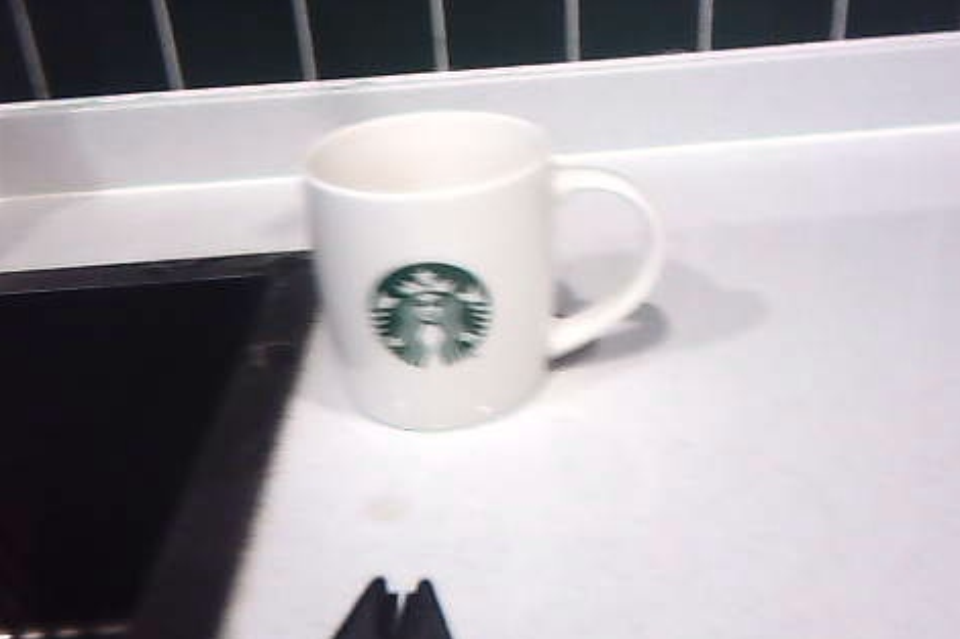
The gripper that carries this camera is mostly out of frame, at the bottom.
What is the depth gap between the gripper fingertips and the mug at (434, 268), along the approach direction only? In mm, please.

183 millimeters

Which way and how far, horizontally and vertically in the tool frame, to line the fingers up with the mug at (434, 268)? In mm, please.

left by 15 millimeters / down by 73 millimeters

